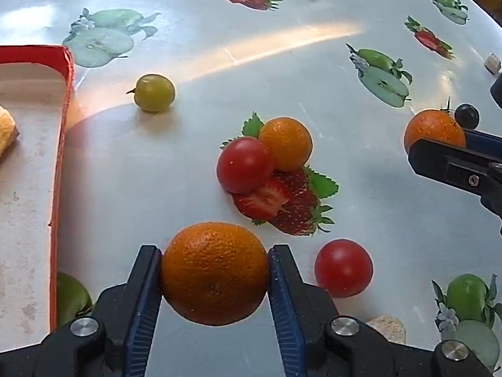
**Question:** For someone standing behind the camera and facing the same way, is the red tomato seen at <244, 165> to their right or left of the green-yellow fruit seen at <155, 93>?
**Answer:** right

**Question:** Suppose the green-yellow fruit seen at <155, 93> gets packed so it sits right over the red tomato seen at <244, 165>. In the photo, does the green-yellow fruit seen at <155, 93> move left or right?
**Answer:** right

